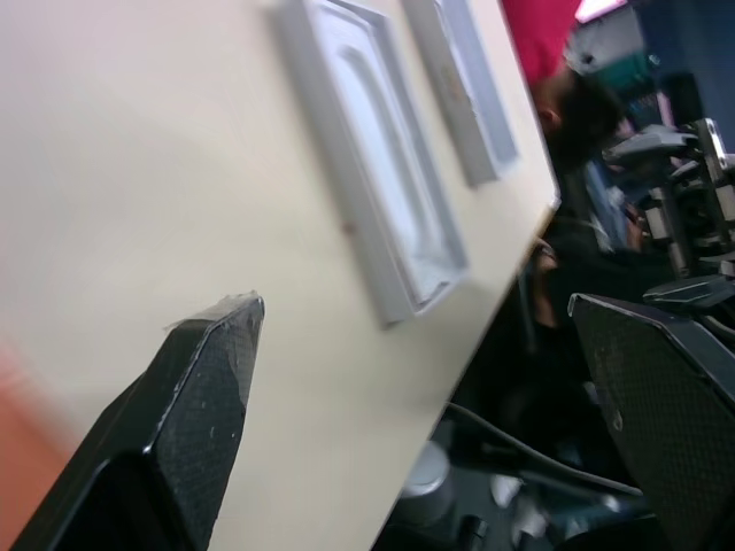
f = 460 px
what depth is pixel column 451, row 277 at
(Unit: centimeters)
29.2cm
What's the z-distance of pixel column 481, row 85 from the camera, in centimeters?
46.1cm
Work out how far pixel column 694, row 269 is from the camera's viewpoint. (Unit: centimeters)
23.3cm
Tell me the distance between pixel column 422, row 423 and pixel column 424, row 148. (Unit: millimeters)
179mm
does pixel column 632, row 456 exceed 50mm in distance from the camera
yes
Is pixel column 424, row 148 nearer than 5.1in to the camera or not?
no
